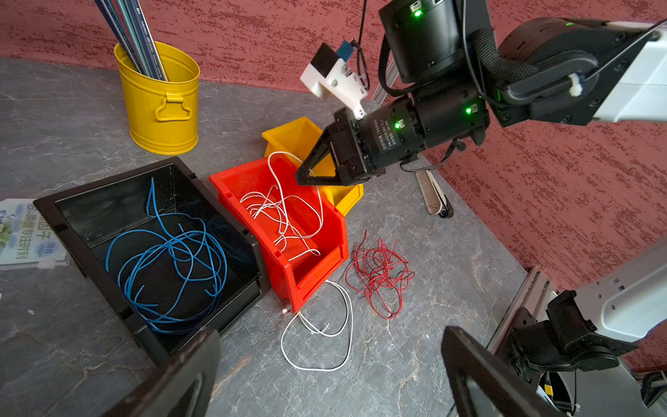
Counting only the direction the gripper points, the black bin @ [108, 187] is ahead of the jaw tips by 0.149 m.
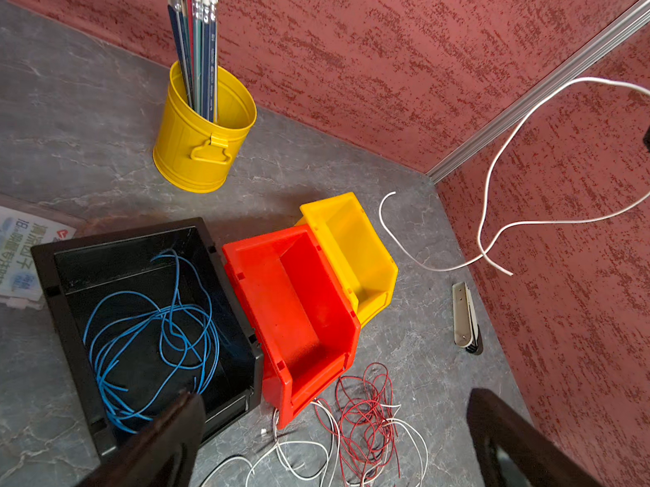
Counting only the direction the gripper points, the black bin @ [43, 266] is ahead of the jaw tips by 0.102 m.
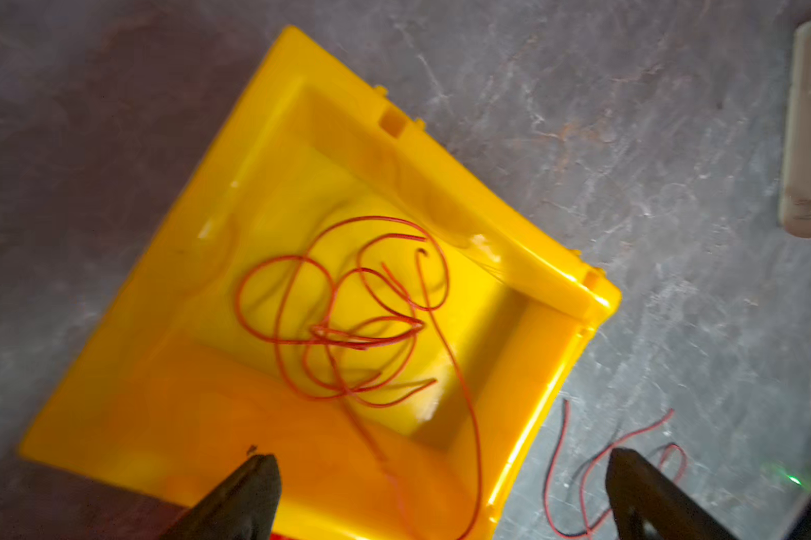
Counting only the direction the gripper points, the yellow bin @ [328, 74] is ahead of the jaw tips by 0.046 m.
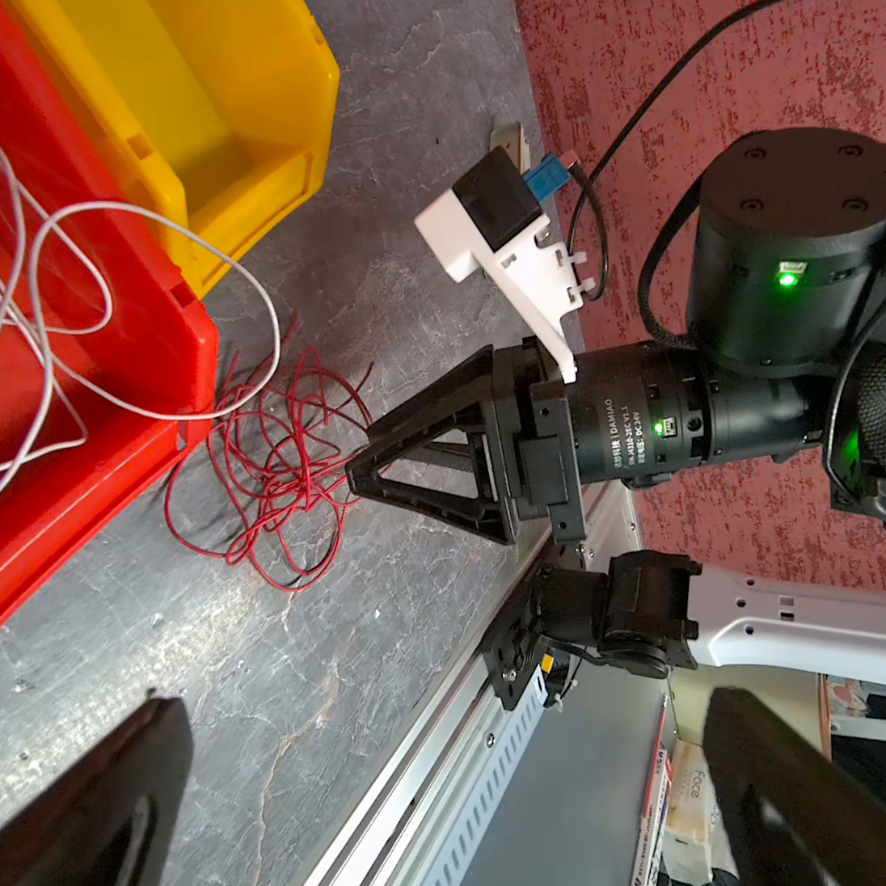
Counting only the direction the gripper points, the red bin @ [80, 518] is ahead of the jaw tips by 0.098 m.
